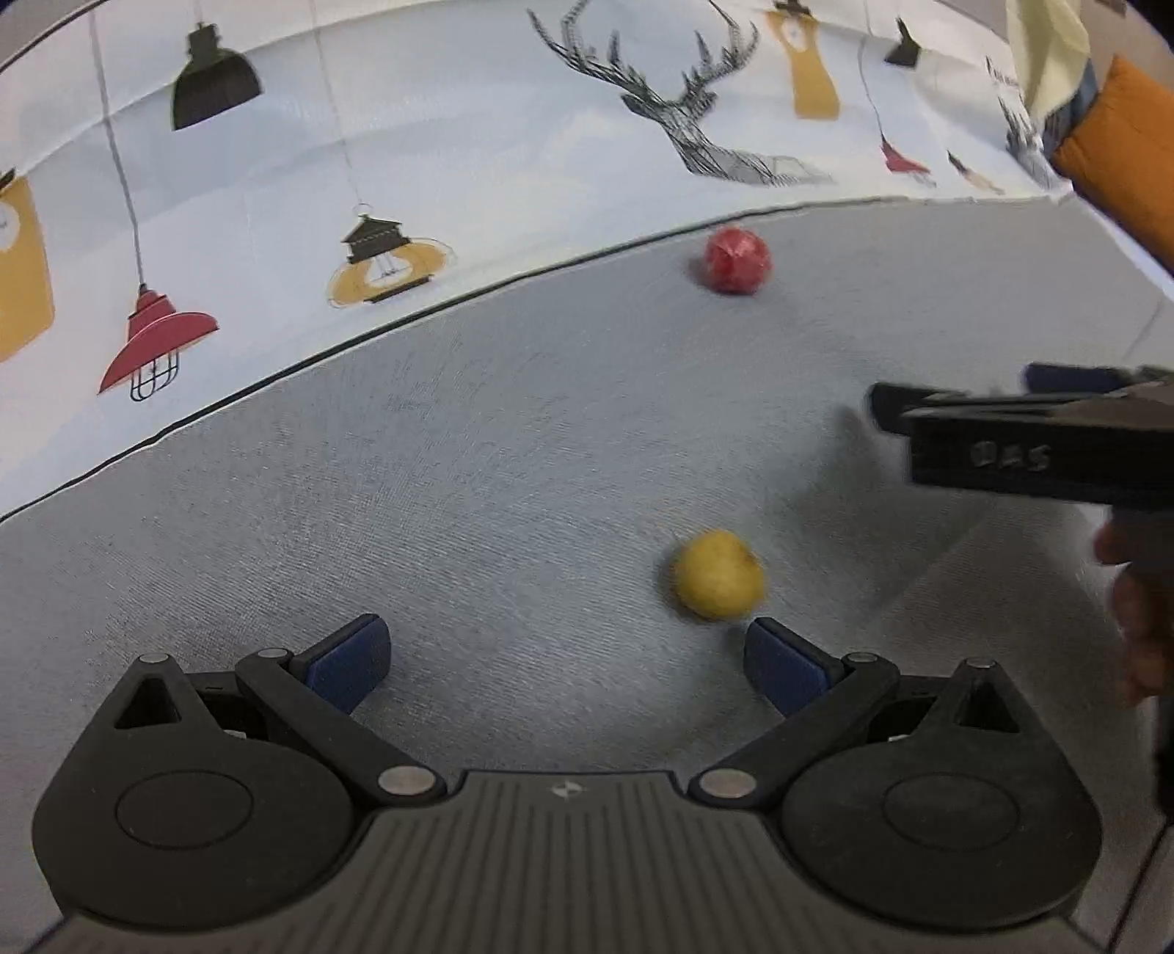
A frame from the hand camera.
<question>How should the red fruit at column 737, row 261 be displaced, using the camera's left/right, up/down and forward/back directions, so that it sits where the yellow round fruit at column 720, row 575 is? Measure in m. Positive means right and up and forward. Return JSON.</question>
<answer>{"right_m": -0.035, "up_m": -0.127, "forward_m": -0.081}</answer>
<question>Is the yellow round fruit at column 720, row 575 more than 0.05m in width? Return JSON.</question>
<answer>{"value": false}</answer>
